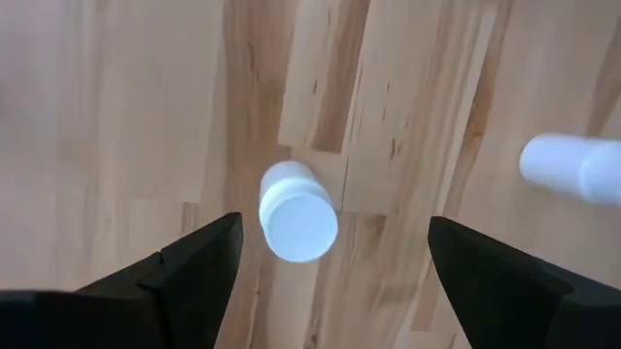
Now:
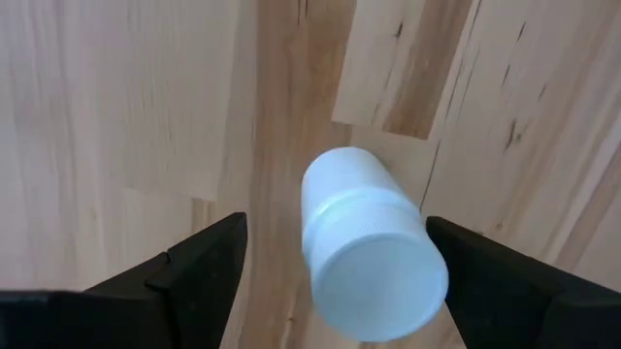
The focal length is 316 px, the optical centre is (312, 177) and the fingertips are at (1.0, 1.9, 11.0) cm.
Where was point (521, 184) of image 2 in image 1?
[405, 181]
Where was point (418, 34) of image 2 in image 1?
[326, 90]
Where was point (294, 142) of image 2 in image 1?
[253, 159]
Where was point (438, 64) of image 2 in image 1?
[340, 109]
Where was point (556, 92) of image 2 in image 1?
[416, 122]
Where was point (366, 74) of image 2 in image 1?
[297, 114]
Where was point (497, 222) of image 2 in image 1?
[395, 208]
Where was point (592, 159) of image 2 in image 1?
[446, 163]
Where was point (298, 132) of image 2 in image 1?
[255, 152]
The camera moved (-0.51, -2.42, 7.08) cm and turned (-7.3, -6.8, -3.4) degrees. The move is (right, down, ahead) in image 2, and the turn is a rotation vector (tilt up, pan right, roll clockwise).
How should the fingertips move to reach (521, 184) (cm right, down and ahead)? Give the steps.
Match in image 1: (405, 181)
Lens distortion: small
Without the rotation = (405, 181) rotated by (7.3, 6.8, 3.4) degrees = (449, 147)
Disparity in x = 449 - 521 = -72 px
Pixels from centre = 449 - 312 = 137 px
Depth = (focal length * move right - pixels from centre * move ahead) / disparity = (316 * (-0.51) - 137 * 7.08) / (-72) = (-161.16 - 969.96) / (-72) = -1131.12 / (-72) = 15.7 cm
Right of the camera = (x - centre x) * depth / focal length = (521 - 312) * 15.7 / 316 = 10.4 cm
Down from the camera = (y - centre y) * depth / focal length = (184 - 177) * 15.7 / 316 = 0.3 cm
Offset = (right, down, depth) - fingertips = (10.4, 0.3, 15.7) - (1.0, 1.9, 11.0) = (9.4, -1.6, 4.7) cm
Between the fingers? no
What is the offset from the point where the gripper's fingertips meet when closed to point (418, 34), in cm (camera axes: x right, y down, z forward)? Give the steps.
Match in image 1: (326, 90)
Lens distortion: small
Without the rotation = (326, 90) rotated by (7.3, 6.8, 3.4) degrees = (372, 45)
Disparity in x = 372 - 418 = -46 px
Pixels from centre = 372 - 312 = 60 px
Depth = (focal length * move right - pixels from centre * move ahead) / disparity = (316 * (-0.51) - 60 * 7.08) / (-46) = (-161.16 - 424.8) / (-46) = -585.96 / (-46) = 12.7 cm
Right of the camera = (x - centre x) * depth / focal length = (418 - 312) * 12.7 / 316 = 4.3 cm
Down from the camera = (y - centre y) * depth / focal length = (34 - 177) * 12.7 / 316 = -5.7 cm
Offset = (right, down, depth) - fingertips = (4.3, -5.7, 12.7) - (1.0, 1.9, 11.0) = (3.3, -7.6, 1.7) cm
Between the fingers? no
